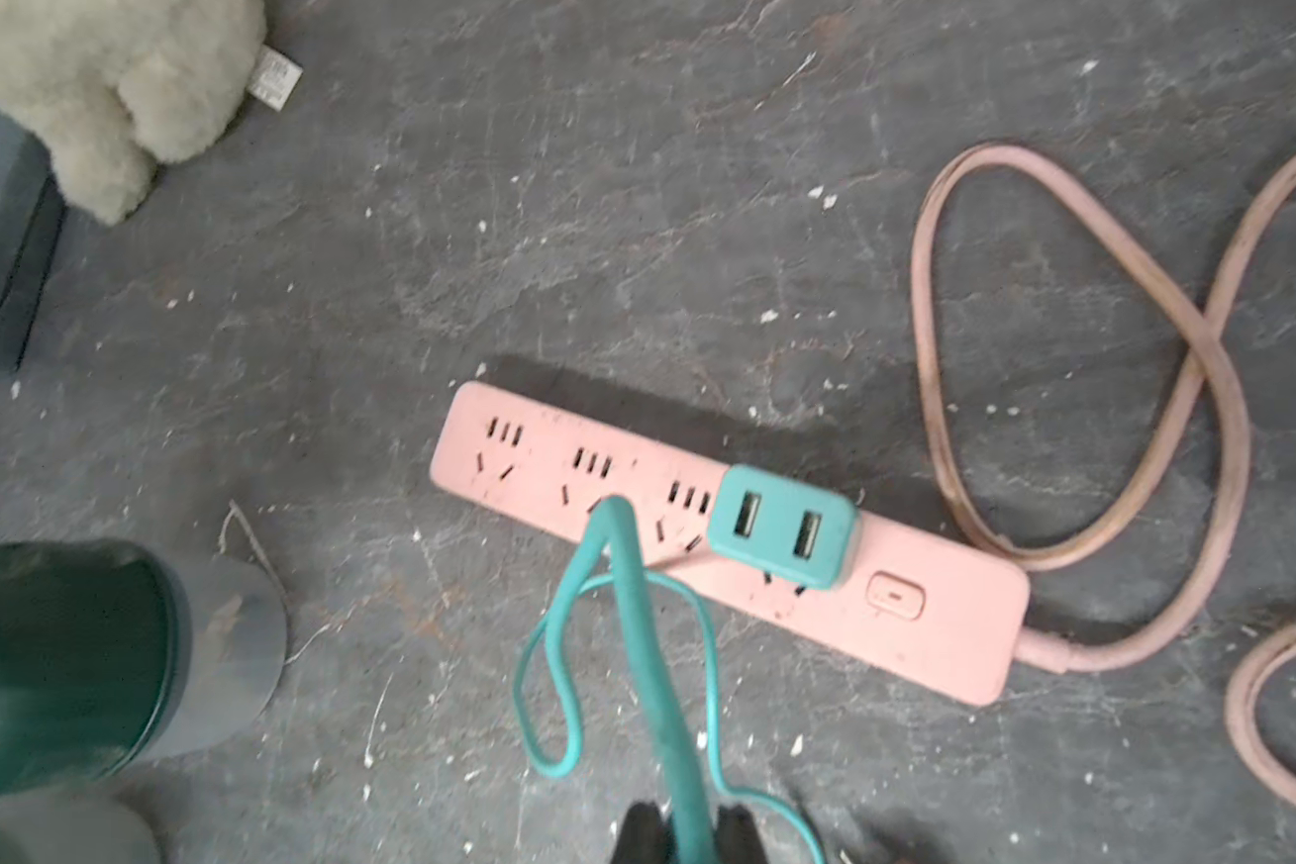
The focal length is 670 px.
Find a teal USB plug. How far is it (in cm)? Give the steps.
Pixel: (778, 523)
Edges: (713, 506), (850, 549)
Span in the image = sqrt((850 - 713)^2 + (549 - 506)^2) = 144 px
Real span: about 4.0 cm
Distance = focal length * real span / span in the image = 670 * 4.0 / 144 = 18.6 cm
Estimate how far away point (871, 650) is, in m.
0.220
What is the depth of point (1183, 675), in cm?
21.8
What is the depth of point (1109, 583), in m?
0.228
